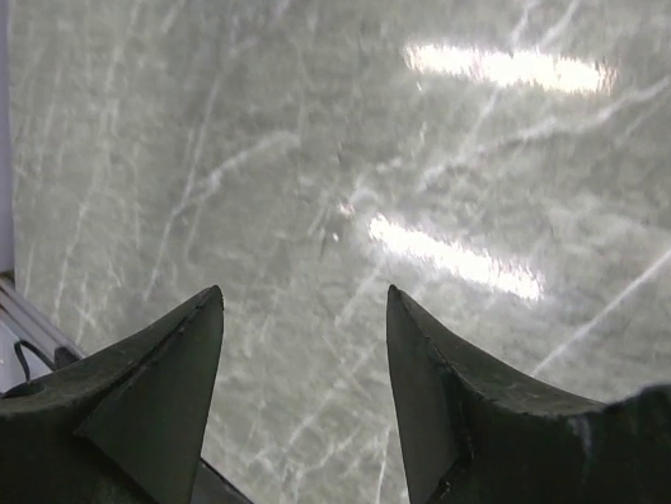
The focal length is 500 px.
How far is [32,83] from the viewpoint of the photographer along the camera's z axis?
1.798 feet

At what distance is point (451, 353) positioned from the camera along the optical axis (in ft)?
0.310

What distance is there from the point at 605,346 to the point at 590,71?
128 mm

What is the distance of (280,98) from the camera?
33.4 centimetres

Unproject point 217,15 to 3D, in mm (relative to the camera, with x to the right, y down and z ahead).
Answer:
(-86, -172, 356)

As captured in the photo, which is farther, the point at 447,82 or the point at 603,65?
the point at 447,82

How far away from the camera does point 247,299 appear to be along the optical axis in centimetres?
38.9

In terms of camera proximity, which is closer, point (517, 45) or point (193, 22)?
point (517, 45)

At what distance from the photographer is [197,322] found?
11.8 cm

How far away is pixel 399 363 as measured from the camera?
12.4 centimetres

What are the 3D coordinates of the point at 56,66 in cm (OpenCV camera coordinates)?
(-29.4, -19.5, 50.7)

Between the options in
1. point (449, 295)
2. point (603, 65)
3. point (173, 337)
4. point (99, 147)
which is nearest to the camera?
point (173, 337)

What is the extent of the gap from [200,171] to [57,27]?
0.861ft

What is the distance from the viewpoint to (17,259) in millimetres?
655

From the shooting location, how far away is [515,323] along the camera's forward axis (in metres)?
0.265

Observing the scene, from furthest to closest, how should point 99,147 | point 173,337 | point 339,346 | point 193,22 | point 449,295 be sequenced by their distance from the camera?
point 99,147, point 193,22, point 339,346, point 449,295, point 173,337

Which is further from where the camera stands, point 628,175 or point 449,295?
point 449,295

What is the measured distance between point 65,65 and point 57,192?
142 mm

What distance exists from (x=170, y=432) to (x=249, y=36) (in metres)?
0.306

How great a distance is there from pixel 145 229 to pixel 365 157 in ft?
0.828

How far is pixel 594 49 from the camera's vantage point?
0.221m

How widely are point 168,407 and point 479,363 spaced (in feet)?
0.195

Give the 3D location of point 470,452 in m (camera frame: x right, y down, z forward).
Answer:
(0.018, 0.026, 0.067)
